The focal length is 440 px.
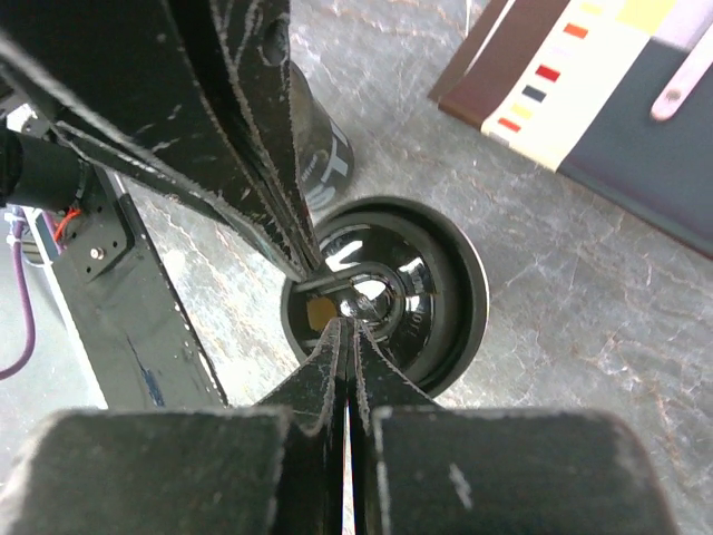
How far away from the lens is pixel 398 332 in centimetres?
16.4

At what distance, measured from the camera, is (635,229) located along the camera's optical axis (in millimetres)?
243

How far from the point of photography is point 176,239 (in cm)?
37.3

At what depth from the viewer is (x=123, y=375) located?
1.258ft

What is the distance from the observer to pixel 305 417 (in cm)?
7.2

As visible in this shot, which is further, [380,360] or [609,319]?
[609,319]

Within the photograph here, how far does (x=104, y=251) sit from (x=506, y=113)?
0.354 metres

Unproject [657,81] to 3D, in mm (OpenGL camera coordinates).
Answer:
(169, 104, -240)

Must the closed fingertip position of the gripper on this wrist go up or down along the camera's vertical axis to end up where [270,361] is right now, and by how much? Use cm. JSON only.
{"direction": "down", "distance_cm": 5.0}

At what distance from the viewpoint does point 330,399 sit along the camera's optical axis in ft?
0.270

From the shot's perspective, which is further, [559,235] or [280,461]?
[559,235]

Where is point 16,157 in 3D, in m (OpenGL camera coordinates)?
(-0.274, 0.090, -0.349)

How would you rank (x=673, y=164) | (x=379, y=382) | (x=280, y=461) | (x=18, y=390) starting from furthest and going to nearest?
(x=18, y=390) > (x=673, y=164) > (x=379, y=382) > (x=280, y=461)

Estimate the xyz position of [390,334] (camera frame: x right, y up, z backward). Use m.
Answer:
(0.014, -0.025, -0.165)

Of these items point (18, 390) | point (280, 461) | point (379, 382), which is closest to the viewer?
point (280, 461)

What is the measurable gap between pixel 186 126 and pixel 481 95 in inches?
9.34

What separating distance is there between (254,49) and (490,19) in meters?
0.255

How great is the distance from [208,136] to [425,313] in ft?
0.328

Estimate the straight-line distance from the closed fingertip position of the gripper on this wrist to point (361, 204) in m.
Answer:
0.057

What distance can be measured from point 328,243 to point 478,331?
69 millimetres

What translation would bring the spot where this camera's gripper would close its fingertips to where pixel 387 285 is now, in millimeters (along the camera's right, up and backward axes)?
(14, 14, -18)

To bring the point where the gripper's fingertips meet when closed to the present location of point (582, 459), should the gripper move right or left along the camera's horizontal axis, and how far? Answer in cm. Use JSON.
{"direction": "right", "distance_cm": 1.9}

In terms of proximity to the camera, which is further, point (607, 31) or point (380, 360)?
point (607, 31)

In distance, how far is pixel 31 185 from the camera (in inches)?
14.32

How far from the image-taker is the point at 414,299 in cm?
16.1

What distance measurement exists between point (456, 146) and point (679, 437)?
208 millimetres

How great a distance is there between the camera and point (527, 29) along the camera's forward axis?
0.270m
